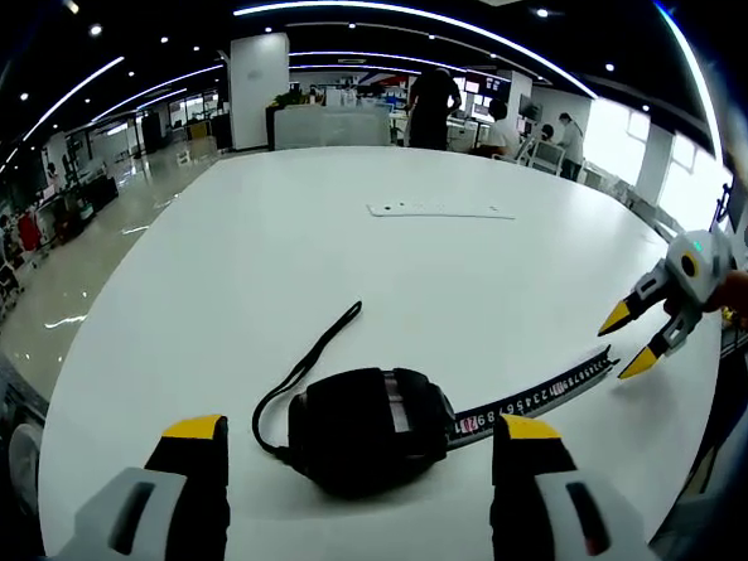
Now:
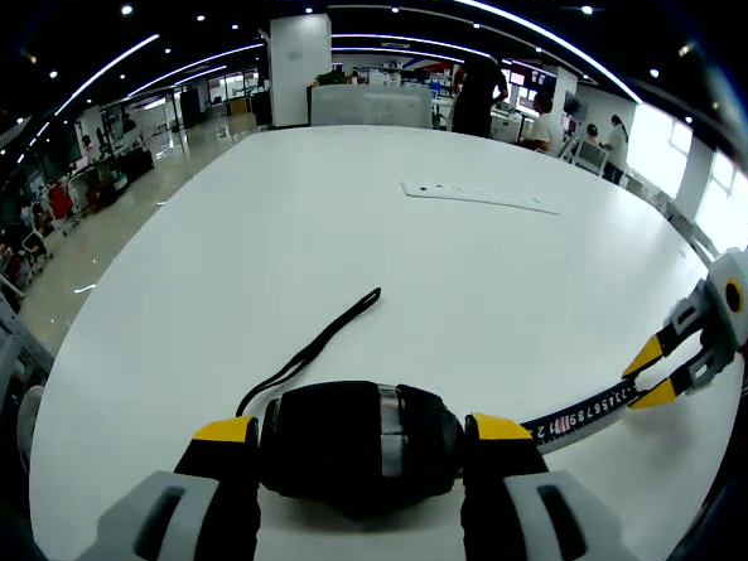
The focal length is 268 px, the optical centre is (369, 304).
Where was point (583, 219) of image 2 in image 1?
[540, 220]
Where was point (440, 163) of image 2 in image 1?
[402, 180]
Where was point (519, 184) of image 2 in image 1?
[477, 194]
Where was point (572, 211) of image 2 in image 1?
[528, 213]
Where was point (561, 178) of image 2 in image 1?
[520, 183]
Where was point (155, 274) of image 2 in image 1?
[143, 304]
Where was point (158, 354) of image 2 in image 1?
[160, 380]
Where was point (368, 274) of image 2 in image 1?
[349, 290]
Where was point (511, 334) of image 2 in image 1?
[481, 329]
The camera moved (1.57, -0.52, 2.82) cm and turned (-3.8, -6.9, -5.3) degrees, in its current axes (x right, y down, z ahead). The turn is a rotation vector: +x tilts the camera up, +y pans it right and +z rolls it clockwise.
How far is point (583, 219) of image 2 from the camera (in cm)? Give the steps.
In image 1: (540, 220)
Lens distortion: too large to triangulate
Depth ≈ 38.5 cm
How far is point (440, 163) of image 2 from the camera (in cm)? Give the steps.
In image 1: (402, 180)
Lens distortion: too large to triangulate
Depth ≈ 51.5 cm
